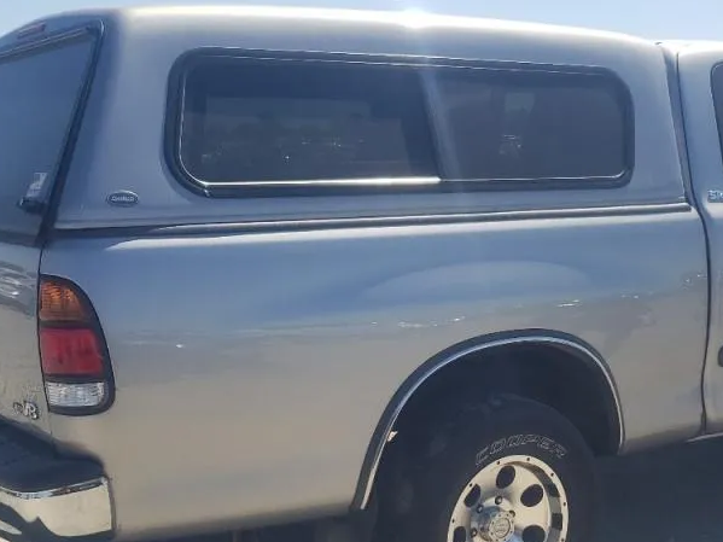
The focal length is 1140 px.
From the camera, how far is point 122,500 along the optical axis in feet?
10.7

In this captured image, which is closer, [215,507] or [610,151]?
[215,507]

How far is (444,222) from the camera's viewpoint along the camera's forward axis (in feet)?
12.2

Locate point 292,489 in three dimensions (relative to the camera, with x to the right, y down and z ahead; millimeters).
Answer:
(-206, 660, 3464)

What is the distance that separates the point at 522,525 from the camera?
3914mm

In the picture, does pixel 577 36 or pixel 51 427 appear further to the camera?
pixel 577 36

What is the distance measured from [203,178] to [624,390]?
170cm

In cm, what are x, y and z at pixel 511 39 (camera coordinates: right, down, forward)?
(53, -82, 408)

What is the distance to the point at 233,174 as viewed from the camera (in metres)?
3.47

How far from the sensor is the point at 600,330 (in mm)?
3952

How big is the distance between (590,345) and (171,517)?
154 centimetres

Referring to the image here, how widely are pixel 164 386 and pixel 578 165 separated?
1740 mm

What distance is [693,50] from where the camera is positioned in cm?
452

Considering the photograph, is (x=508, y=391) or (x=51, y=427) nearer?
(x=51, y=427)

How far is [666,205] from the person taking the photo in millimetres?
4209

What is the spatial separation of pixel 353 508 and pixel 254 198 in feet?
3.33

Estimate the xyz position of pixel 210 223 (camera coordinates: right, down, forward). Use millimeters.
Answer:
(-423, -131, 3351)

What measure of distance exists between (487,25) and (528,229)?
0.76 meters

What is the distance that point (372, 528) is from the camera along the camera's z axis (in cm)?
373

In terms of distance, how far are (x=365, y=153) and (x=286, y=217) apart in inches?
15.5

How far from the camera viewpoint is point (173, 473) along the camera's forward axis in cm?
330
